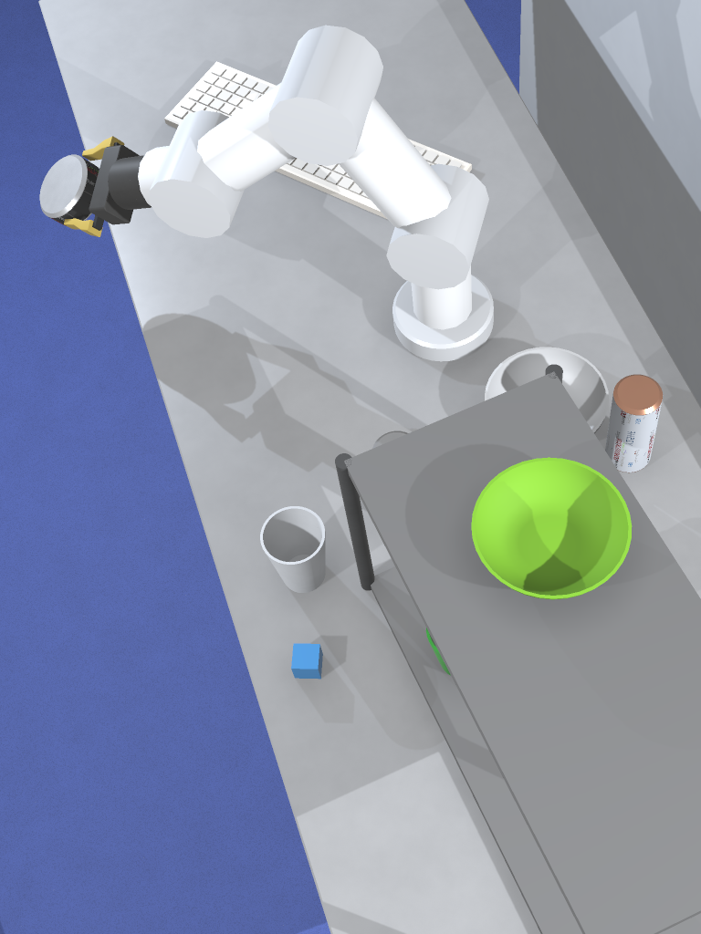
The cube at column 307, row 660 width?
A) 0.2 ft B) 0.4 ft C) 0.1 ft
C
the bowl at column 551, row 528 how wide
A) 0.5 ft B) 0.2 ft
A
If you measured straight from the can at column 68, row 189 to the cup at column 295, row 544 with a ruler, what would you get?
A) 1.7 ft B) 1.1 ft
A
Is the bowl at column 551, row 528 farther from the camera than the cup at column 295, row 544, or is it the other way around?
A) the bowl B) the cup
B
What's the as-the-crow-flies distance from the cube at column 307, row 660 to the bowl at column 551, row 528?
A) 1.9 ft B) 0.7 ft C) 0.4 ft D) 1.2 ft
D
